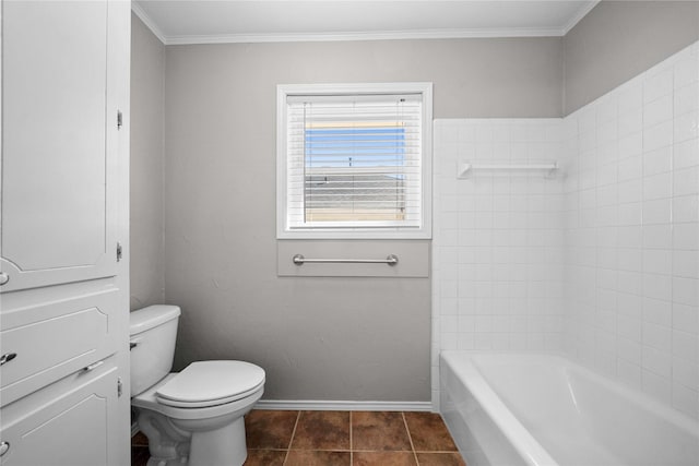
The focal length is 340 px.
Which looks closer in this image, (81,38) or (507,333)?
(81,38)

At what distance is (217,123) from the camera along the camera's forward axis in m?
2.04

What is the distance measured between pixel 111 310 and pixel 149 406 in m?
0.55

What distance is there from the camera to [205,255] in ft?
6.70

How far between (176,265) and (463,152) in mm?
1839

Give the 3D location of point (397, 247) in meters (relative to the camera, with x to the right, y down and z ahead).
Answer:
(0.28, 0.08, 2.01)

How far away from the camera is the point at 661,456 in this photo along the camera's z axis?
1270 millimetres

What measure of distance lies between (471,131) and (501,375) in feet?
4.53

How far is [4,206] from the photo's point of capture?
825mm

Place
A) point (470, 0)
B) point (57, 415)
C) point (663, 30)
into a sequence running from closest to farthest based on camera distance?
point (57, 415) < point (663, 30) < point (470, 0)

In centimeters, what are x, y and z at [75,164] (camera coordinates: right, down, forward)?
(-82, -21, 102)

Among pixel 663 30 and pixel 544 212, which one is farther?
pixel 544 212

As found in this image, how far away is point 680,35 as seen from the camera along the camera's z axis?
1297 millimetres

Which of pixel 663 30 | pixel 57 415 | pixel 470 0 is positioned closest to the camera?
pixel 57 415

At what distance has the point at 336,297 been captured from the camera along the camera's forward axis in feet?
6.65

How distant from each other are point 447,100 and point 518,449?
1728 mm

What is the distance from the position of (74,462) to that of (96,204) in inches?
31.1

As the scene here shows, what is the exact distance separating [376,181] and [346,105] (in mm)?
500

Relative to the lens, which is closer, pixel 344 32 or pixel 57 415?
pixel 57 415

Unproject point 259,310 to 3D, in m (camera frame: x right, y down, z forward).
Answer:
(-0.54, 0.46, 2.04)

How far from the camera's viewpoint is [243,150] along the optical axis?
80.0 inches

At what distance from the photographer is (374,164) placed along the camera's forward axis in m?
2.07

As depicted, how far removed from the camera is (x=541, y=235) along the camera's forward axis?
6.50 ft
